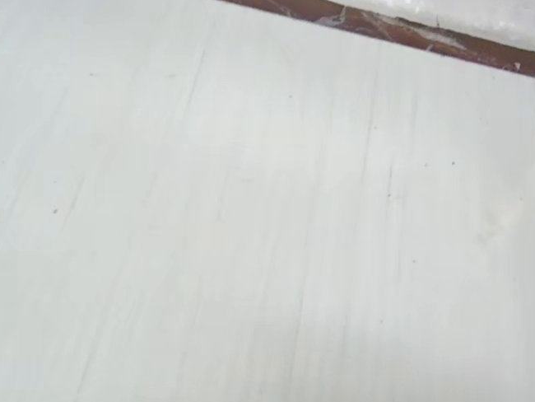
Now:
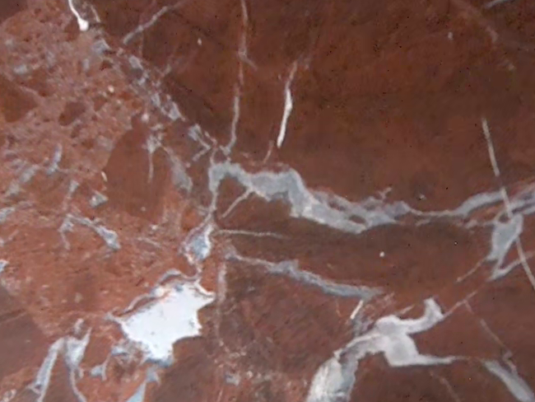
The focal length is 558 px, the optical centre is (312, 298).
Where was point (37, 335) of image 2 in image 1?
out of view
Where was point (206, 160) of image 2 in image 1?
out of view
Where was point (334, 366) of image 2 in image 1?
out of view
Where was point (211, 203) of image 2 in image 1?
out of view
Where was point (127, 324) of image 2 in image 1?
out of view
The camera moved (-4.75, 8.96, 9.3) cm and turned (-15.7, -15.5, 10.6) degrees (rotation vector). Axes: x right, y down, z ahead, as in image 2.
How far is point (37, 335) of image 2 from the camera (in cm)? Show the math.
Same point in image 1: out of view, so can't triangulate
Depth ~ 13.0 cm
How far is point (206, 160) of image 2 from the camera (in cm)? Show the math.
Same point in image 1: out of view, so can't triangulate
Depth ~ 13.2 cm
